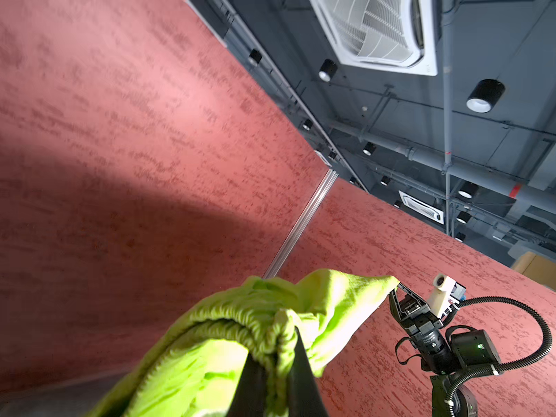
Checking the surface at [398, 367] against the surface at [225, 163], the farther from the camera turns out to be the surface at [398, 367].
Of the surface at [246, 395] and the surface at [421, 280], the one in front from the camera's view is the surface at [246, 395].
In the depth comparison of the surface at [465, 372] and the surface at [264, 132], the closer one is the surface at [465, 372].
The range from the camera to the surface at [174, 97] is 49.8 cm.
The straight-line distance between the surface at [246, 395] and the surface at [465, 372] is 58.4 cm.
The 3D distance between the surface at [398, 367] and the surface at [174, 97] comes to 96.2 cm.
